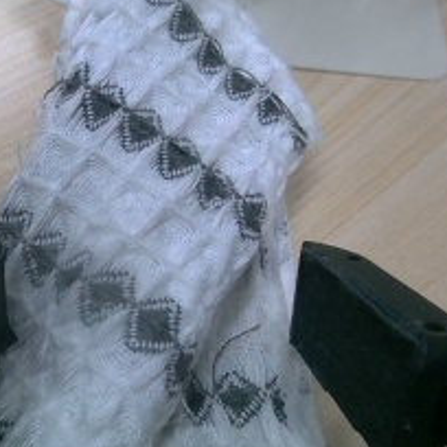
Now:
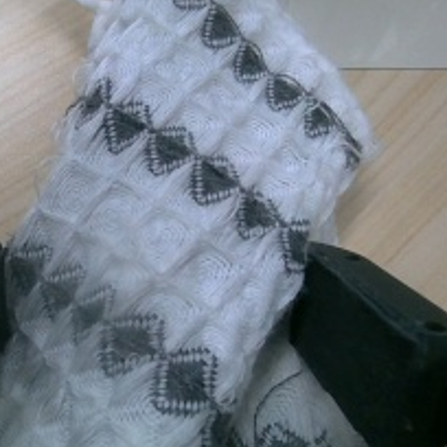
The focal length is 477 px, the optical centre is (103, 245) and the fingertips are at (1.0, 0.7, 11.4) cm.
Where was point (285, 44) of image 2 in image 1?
[242, 42]
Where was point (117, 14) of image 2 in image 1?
[92, 8]
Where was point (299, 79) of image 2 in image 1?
[253, 73]
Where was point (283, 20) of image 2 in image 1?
[240, 21]
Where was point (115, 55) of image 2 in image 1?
[92, 43]
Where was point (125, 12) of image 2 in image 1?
[101, 6]
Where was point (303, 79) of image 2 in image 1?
[257, 73]
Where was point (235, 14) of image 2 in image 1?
[199, 12]
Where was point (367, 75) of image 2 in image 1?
[321, 79]
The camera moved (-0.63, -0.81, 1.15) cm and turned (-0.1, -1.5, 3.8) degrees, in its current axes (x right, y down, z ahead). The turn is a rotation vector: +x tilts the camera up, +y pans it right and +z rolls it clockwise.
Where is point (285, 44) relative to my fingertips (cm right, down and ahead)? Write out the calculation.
In image 1: (242, 42)
Lens distortion: small
Corrected for the turn = (242, 42) rotated by (0.1, 1.5, -3.8) degrees = (242, 30)
Disparity in x = 242 − 285 = -43 px
Pixels from centre = 242 − 103 = 139 px
Depth = (focal length × move right − pixels from centre × move ahead) ÷ disparity = (477 × (-0.63) − 139 × 1.15) ÷ (-43) = (-300.51 − 159.85) ÷ (-43) = -460.36 ÷ (-43) = 10.7 cm
Right of the camera = (x − centre x) × depth ÷ focal length = (285 − 103) × 10.7 ÷ 477 = 4.1 cm
Down from the camera = (y − centre y) × depth ÷ focal length = (44 − 245) × 10.7 ÷ 477 = -4.5 cm
Offset = (right, down, depth) − fingertips = (4.1, -4.5, 10.7) − (1.0, 0.7, 11.4) = (3.1, -5.2, -0.7) cm
If I closed now, would that point be between the fingertips? no
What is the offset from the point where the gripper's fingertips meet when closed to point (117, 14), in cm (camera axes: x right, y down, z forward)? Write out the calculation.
In image 1: (92, 8)
Lens distortion: small
Corrected for the turn = (92, 8) rotated by (0.1, 1.5, -3.8) degrees = (89, 8)
Disparity in x = 89 − 117 = -28 px
Pixels from centre = 89 − 103 = -14 px
Depth = (focal length × move right − pixels from centre × move ahead) ÷ disparity = (477 × (-0.63) − (-14) × 1.15) ÷ (-28) = (-300.51 − (-16.1)) ÷ (-28) = -284.41 ÷ (-28) = 10.2 cm
Right of the camera = (x − centre x) × depth ÷ focal length = (117 − 103) × 10.2 ÷ 477 = 0.3 cm
Down from the camera = (y − centre y) × depth ÷ focal length = (14 − 245) × 10.2 ÷ 477 = -4.9 cm
Offset = (right, down, depth) − fingertips = (0.3, -4.9, 10.2) − (1.0, 0.7, 11.4) = (-0.7, -5.6, -1.2) cm
If I closed now, would that point be between the fingertips? no
